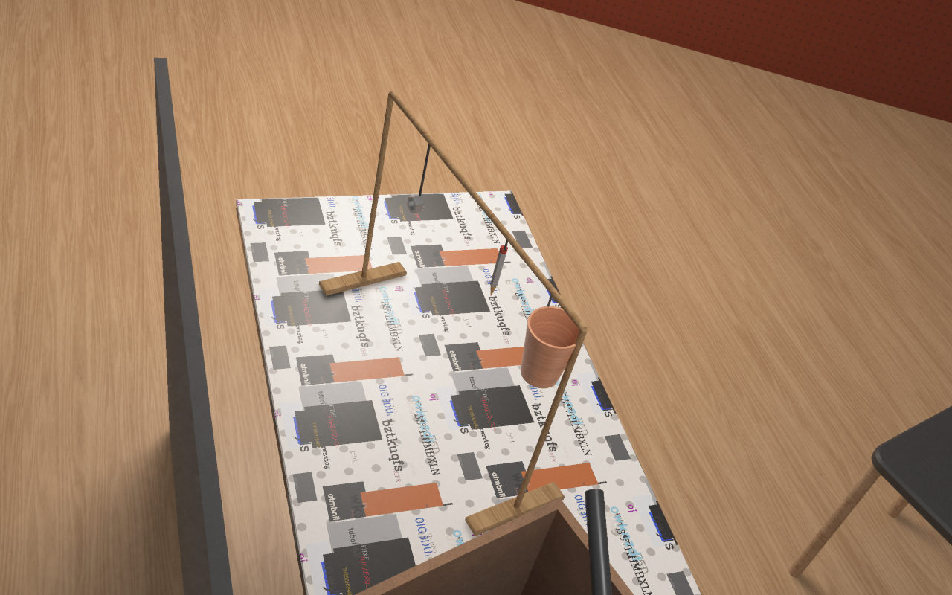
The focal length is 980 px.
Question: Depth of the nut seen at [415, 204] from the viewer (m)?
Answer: It's roughly 1.49 m from the lens.

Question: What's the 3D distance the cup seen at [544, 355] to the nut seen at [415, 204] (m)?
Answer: It comes to 0.38 m.

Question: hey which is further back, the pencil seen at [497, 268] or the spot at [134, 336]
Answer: I think the spot at [134, 336].

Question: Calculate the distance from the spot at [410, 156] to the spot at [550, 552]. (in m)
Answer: It comes to 2.15 m.

